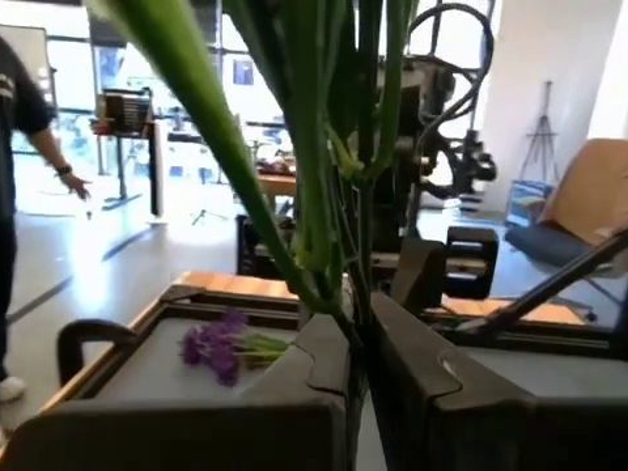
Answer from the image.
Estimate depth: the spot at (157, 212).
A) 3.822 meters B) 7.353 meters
A
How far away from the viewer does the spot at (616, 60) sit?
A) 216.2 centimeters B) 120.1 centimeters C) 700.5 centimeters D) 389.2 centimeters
D
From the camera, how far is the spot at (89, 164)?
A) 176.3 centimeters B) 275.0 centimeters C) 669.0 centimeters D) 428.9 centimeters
D
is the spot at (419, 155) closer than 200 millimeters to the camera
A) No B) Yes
A
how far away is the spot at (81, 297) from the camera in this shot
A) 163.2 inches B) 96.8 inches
B
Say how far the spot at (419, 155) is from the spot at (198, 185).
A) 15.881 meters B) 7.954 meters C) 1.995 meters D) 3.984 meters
D
